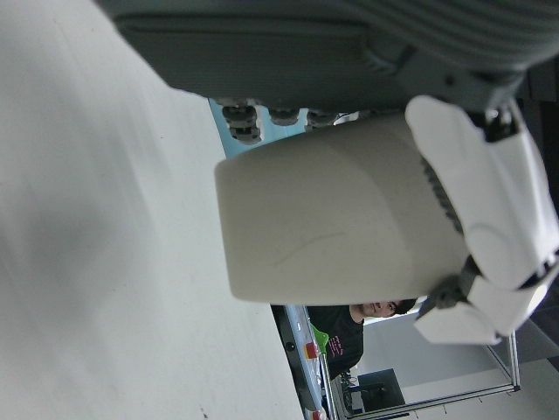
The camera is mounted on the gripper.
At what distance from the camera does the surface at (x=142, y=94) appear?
about 30.4 centimeters
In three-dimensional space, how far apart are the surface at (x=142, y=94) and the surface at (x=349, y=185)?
about 23.9 centimeters
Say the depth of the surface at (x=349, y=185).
about 11.5 centimeters
